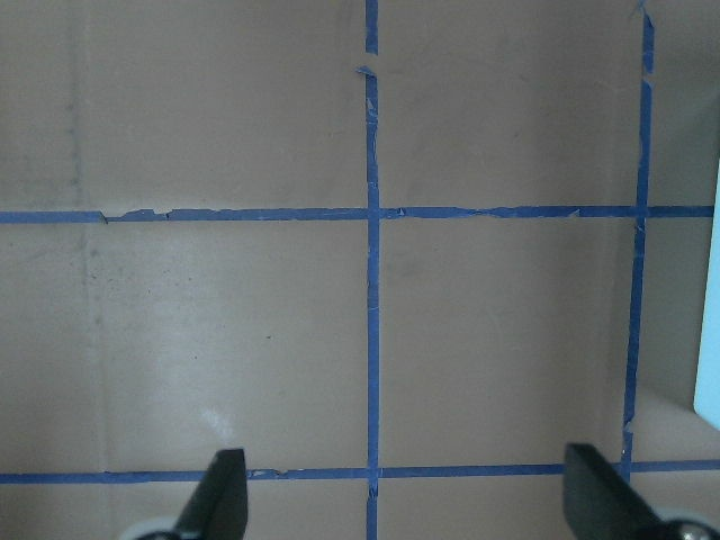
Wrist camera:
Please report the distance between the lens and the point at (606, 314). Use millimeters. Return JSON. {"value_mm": 472}
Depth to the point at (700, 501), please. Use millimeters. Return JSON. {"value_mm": 499}
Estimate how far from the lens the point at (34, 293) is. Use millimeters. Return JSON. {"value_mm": 458}
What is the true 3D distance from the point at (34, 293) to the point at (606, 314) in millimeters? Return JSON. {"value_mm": 513}
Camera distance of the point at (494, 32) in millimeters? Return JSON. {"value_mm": 439}
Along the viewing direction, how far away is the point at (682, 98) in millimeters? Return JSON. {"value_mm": 450}
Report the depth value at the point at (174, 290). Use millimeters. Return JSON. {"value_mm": 460}
